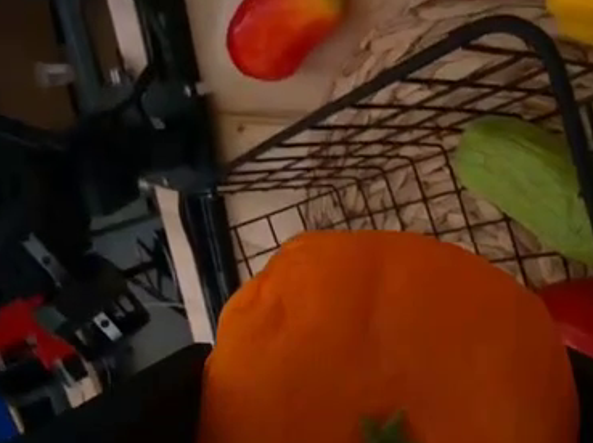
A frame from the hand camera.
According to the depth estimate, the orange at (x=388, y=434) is 78 millimeters from the camera.
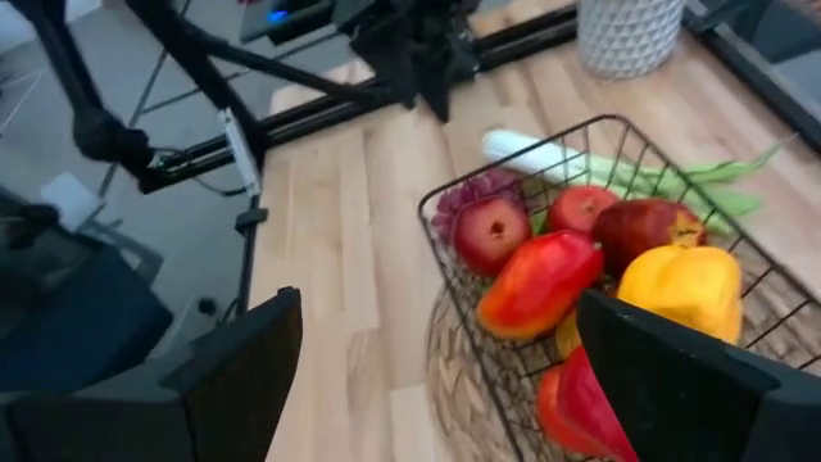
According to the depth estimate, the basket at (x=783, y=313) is 391 millimeters from the camera.
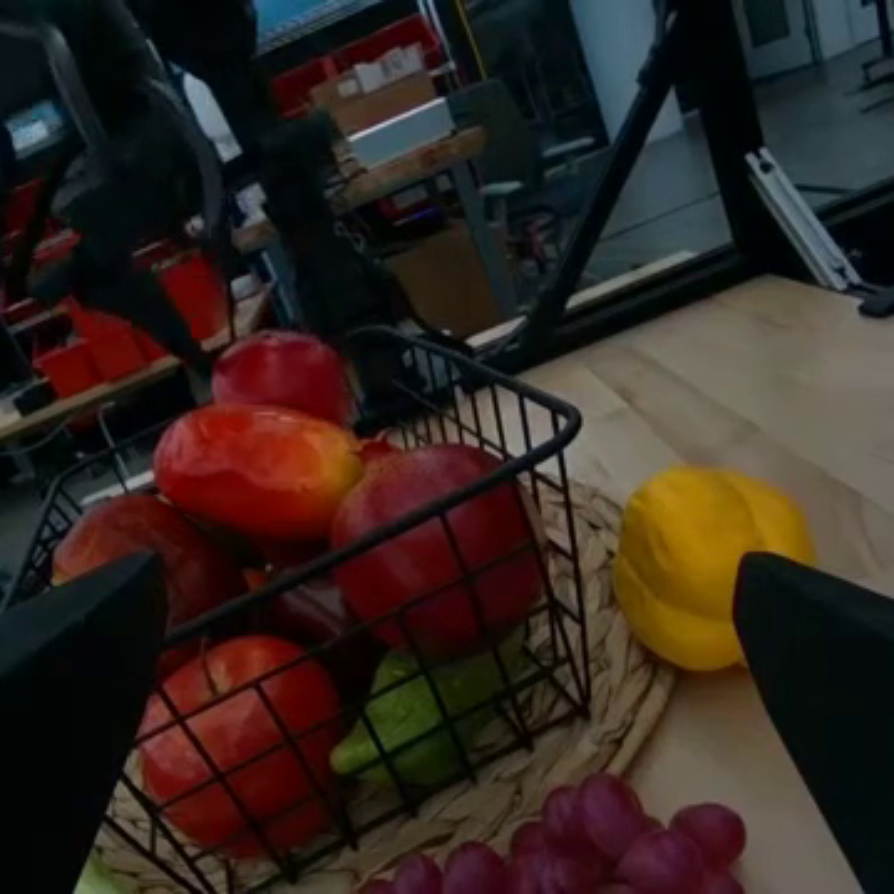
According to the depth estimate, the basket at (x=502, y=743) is 322 millimeters from the camera.
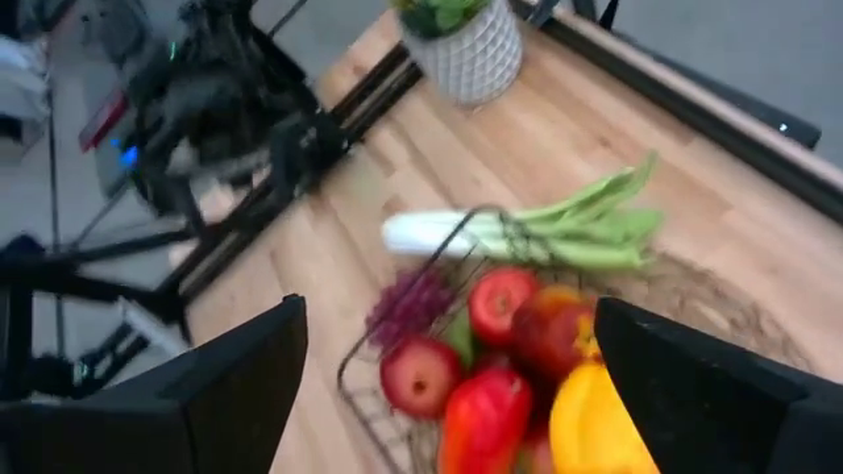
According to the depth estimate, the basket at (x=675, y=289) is 422 millimeters from the camera.
